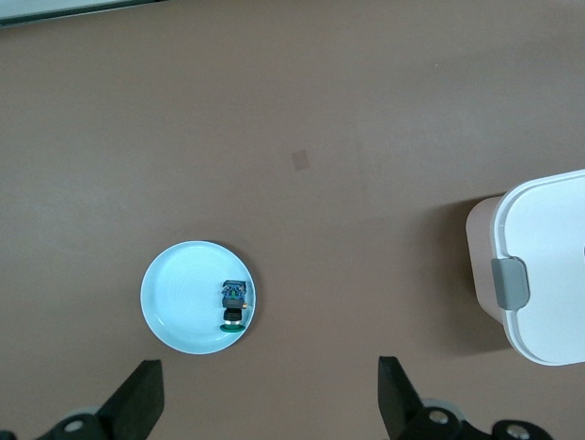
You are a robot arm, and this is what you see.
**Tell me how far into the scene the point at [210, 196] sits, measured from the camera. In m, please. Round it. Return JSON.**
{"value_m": 0.59}

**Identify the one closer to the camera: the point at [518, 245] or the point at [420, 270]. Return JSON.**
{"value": "point at [518, 245]"}

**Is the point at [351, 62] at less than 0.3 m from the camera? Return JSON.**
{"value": false}

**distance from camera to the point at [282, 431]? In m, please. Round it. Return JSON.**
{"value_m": 0.60}

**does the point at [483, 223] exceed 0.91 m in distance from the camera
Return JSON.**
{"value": false}

